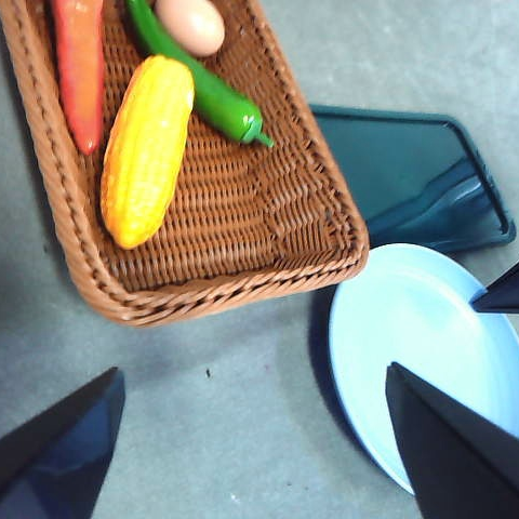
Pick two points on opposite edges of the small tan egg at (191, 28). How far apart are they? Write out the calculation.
Actual size ≈ 4.6 cm
Opposite edges: (168, 28), (224, 28)
Apparent size = 224 − 168 = 56 px
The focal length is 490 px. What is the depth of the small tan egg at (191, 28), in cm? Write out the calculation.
Depth = focal length × actual size / apparent size = 490 × 4.6 / 56 = 40.2 cm
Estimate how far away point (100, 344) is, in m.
0.293
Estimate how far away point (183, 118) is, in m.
0.324
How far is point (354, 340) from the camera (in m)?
0.374
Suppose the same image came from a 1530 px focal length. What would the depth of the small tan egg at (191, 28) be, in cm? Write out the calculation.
Depth = focal length × actual size / apparent size = 1530 × 4.6 / 56 = 125.7 cm
